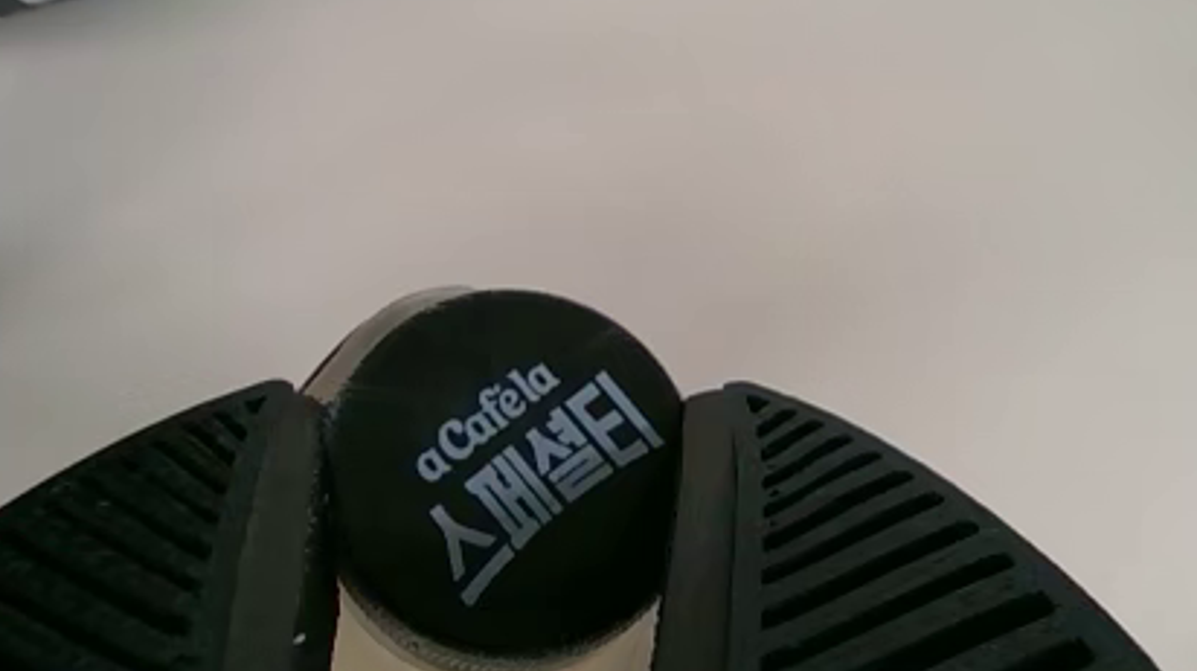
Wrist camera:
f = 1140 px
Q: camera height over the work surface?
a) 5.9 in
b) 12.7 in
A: b)
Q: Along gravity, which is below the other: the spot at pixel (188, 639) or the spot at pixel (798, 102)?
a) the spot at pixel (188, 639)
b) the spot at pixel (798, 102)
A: b)
